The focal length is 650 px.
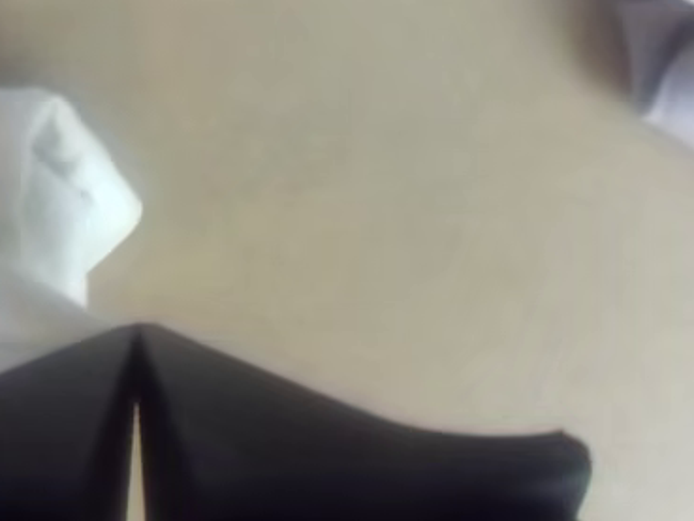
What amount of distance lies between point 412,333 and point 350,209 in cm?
3.3

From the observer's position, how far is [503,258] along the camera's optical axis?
0.516 ft

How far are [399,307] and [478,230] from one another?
2.7 centimetres

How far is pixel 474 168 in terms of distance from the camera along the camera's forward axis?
0.161m

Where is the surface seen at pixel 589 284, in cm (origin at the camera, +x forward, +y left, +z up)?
(15.8, -6.3, -0.8)

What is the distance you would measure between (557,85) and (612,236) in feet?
0.140

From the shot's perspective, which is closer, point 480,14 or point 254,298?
point 254,298

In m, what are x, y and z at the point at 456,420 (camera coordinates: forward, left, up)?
(0.149, -0.027, -0.037)

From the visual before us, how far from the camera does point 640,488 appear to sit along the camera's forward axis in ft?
0.487

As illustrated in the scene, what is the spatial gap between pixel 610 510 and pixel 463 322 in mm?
65

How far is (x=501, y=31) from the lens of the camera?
0.559ft

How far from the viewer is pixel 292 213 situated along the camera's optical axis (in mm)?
155

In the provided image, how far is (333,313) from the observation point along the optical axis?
0.151 metres

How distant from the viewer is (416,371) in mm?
150

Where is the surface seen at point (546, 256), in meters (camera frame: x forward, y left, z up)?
(0.158, -0.051, 0.000)

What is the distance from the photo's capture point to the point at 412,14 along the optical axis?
16.9 cm

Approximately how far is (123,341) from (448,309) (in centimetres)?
8.9

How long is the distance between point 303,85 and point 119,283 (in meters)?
0.068

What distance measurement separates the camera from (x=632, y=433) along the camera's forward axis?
15.1cm
